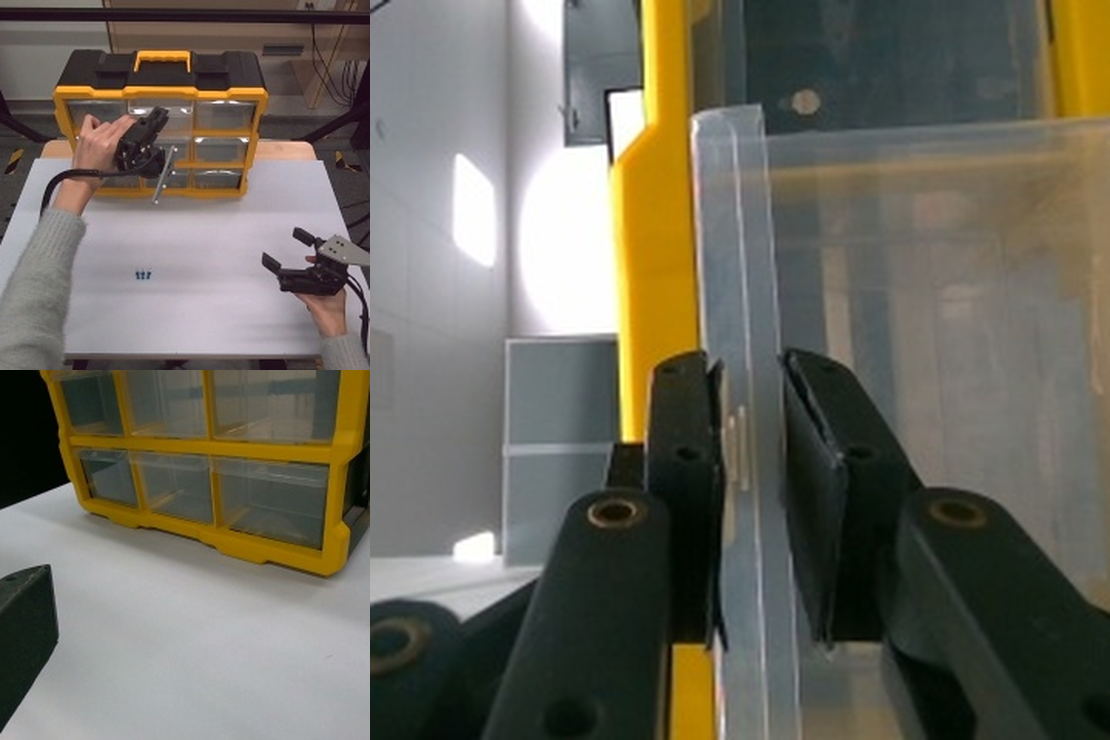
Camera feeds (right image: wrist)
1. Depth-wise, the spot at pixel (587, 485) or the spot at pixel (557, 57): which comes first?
the spot at pixel (587, 485)
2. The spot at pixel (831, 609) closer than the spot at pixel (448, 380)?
yep
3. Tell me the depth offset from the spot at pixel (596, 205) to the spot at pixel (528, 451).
-1.82 m
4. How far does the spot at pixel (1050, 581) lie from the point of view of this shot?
0.06 m
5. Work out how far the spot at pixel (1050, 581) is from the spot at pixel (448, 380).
3.41 m
